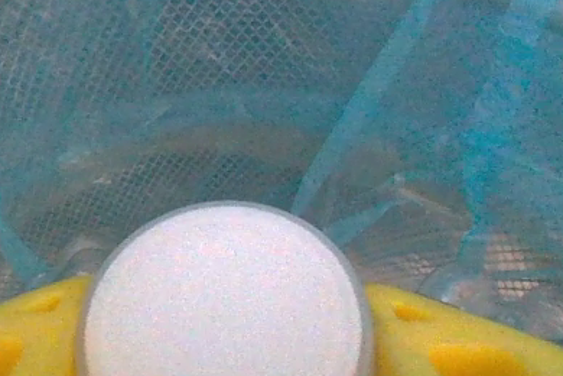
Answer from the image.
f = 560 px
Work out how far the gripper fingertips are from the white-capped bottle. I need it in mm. 24 mm.
